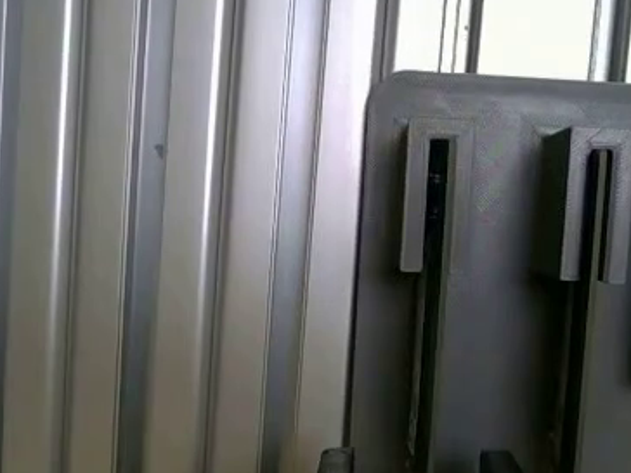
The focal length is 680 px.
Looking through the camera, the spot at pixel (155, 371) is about 187 mm away.
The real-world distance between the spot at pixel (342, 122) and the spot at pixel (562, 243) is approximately 66 mm.
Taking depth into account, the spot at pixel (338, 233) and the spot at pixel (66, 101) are 80 mm apart.
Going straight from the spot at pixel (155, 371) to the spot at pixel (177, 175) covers 53 mm.
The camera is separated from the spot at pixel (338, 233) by 182 mm.
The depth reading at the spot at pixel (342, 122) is 182 mm.
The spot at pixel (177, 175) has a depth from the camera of 186 mm.
